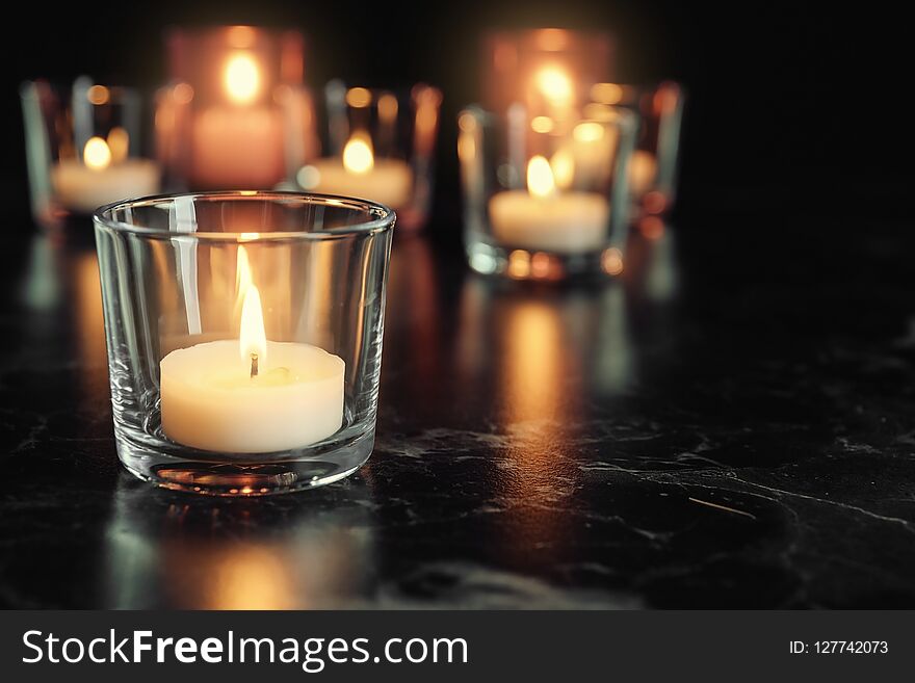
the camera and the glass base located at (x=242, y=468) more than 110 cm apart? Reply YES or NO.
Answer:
NO
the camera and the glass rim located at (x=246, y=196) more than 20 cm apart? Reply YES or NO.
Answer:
YES
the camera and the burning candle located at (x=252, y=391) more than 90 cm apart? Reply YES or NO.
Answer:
NO
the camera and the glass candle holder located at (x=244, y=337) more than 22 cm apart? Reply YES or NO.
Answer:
YES
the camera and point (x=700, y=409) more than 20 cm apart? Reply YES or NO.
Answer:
YES
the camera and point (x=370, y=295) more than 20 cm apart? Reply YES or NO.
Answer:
YES
